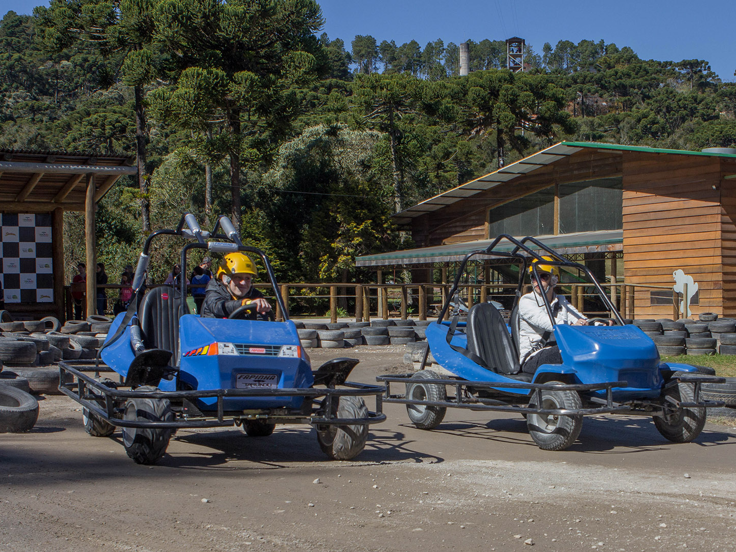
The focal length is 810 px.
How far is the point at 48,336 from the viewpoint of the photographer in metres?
12.8

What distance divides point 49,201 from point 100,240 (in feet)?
59.6

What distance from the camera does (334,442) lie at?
241 inches

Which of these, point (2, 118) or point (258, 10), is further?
point (2, 118)

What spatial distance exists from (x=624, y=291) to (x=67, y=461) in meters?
17.5

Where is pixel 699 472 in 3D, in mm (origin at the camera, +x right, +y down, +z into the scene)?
(2378, 1406, 5673)

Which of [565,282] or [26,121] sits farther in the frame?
[26,121]

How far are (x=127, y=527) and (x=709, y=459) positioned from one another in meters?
4.40

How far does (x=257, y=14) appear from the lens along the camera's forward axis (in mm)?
29539

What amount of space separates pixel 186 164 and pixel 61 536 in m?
28.6

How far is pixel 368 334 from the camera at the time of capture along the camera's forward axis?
1698 centimetres

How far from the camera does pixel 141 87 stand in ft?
115

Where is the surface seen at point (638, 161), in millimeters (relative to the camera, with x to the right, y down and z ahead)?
(7543, -3192, 22215)

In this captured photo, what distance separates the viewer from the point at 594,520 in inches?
170

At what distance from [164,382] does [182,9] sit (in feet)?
82.1

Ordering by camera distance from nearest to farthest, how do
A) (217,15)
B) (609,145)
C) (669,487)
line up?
(669,487), (609,145), (217,15)

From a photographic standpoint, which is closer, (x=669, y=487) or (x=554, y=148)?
(x=669, y=487)

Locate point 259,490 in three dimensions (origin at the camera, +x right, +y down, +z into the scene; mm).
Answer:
(-666, 1319, 5029)

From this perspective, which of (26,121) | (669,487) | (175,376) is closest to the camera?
(669,487)

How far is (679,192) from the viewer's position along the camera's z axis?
21.1 meters

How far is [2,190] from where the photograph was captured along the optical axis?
18.4 m

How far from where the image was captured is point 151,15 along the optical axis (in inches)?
1172

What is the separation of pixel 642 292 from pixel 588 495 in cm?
1826
